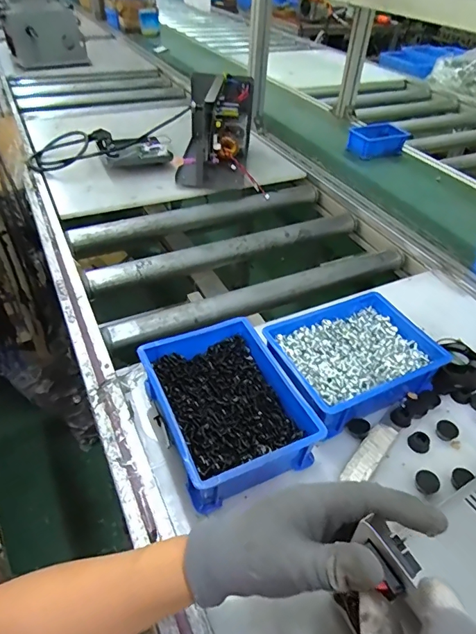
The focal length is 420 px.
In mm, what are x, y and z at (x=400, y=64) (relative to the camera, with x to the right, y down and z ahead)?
(787, -1220, 2040)

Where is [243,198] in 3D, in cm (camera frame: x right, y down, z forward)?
(1.3, -28.6, 101.5)

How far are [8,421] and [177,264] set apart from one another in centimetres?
100.1

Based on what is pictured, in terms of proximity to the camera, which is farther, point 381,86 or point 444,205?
point 381,86

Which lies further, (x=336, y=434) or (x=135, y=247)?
(x=135, y=247)

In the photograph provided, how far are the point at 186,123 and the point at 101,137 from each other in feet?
0.797

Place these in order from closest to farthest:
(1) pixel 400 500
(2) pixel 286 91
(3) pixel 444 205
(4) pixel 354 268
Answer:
(1) pixel 400 500, (4) pixel 354 268, (3) pixel 444 205, (2) pixel 286 91

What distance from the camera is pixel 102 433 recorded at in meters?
0.492

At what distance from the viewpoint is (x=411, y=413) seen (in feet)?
1.752

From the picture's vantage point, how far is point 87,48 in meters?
2.116

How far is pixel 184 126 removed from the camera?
1183 mm

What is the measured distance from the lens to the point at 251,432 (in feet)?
1.560

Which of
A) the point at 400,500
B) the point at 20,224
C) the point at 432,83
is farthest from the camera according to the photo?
the point at 432,83

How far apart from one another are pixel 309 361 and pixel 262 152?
0.806 meters

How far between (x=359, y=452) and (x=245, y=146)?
0.894m

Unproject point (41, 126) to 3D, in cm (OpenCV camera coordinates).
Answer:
(-63.5, -61.7, 136.8)

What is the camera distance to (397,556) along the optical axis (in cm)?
25.6

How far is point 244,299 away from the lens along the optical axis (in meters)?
0.722

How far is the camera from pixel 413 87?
6.130 ft

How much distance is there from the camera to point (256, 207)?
101.4 cm

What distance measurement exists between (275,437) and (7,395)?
124.8 cm

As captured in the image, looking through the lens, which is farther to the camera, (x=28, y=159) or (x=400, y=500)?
(x=28, y=159)

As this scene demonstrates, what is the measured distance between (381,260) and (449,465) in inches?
17.07
